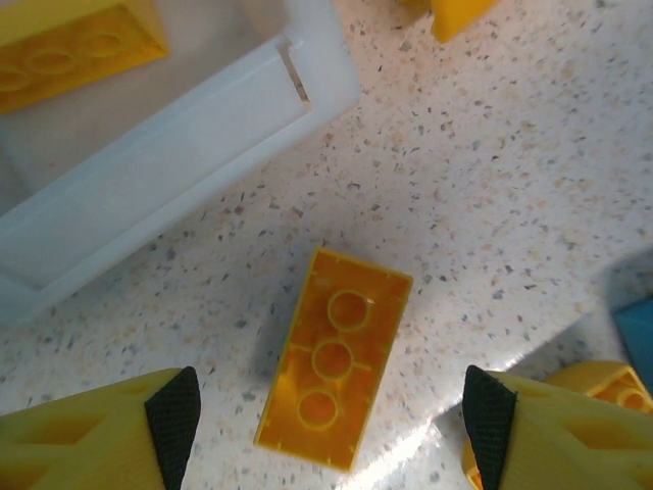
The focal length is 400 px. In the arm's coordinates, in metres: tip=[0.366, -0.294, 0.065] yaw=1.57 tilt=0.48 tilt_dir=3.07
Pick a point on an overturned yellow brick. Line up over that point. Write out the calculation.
Overturned yellow brick: at (335, 357)
Going straight down, the gripper lands at: (328, 357)
Offset right in the picture: about 0.002 m
Offset up in the picture: about 0.000 m
Picture right, in the arm's axes = (cos(yaw), sin(yaw)) = (cos(1.57), sin(1.57)) = (0.001, 1.000)
Picture up, in the arm's axes = (-sin(yaw), cos(yaw)) = (-1.000, 0.001)
Move = offset right * picture right + offset up * picture up = 0.002 * (0.001, 1.000) + 0.000 * (-1.000, 0.001) = (0.000, 0.002) m
New position = tip + move = (0.366, -0.294) + (0.000, 0.002) = (0.366, -0.292) m
Length of the move = sqrt(0.000^2 + 0.002^2) = 0.002 m
Lined up before moving (within 0.02 m)? 0.002 < 0.02, so yes
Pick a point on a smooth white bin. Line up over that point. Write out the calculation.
Smooth white bin: at (154, 194)
Going straight down, the gripper lands at: (328, 357)
Offset right in the picture: about -0.046 m
Offset up in the picture: about 0.047 m
Picture right, in the arm's axes = (cos(yaw), sin(yaw)) = (cos(1.57), sin(1.57)) = (0.001, 1.000)
Picture up, in the arm's axes = (-sin(yaw), cos(yaw)) = (-1.000, 0.001)
Move = offset right * picture right + offset up * picture up = -0.046 * (0.001, 1.000) + 0.047 * (-1.000, 0.001) = (-0.047, -0.046) m
New position = tip + move = (0.366, -0.294) + (-0.047, -0.046) = (0.319, -0.340) m
Length of the move = sqrt((-0.047)^2 + (-0.046)^2) = 0.066 m
Lined up before moving (within 0.02 m)? 0.066 >= 0.02, so no
